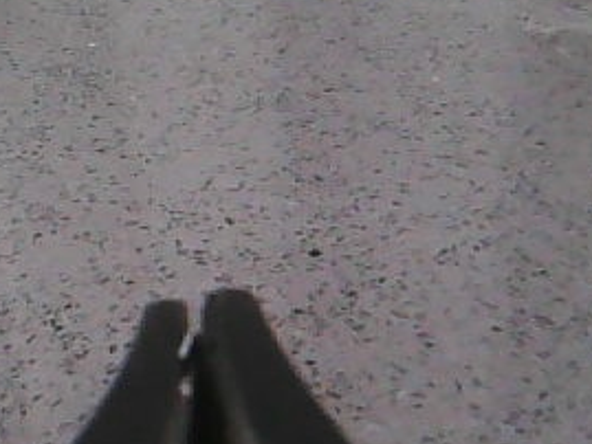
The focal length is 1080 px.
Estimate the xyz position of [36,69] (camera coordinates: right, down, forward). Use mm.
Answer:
(-93, -54, 379)

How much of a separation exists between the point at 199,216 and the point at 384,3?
170mm

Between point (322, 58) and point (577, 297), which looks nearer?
point (577, 297)

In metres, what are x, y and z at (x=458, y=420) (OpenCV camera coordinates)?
(0.033, 0.040, 0.236)

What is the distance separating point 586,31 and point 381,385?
0.214 metres

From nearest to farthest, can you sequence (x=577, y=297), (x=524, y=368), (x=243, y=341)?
(x=243, y=341) → (x=524, y=368) → (x=577, y=297)

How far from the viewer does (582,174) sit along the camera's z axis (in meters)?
0.320

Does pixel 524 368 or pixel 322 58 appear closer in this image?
pixel 524 368

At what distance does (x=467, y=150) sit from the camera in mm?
330

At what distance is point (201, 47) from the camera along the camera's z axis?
396 mm

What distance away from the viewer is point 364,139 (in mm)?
337

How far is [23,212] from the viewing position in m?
0.299

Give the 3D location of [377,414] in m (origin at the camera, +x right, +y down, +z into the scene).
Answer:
(0.017, 0.040, 0.237)

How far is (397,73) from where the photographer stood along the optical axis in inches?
14.81

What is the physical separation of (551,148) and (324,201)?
0.074m

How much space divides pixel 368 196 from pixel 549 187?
0.166 feet

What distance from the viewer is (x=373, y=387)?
0.243 metres

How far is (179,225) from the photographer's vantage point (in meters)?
0.294

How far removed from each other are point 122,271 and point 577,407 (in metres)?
0.111

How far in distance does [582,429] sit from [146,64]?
0.680 ft

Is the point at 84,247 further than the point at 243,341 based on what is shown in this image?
Yes

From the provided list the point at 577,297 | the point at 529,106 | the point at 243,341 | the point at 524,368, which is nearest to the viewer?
the point at 243,341

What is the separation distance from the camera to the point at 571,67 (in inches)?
15.02
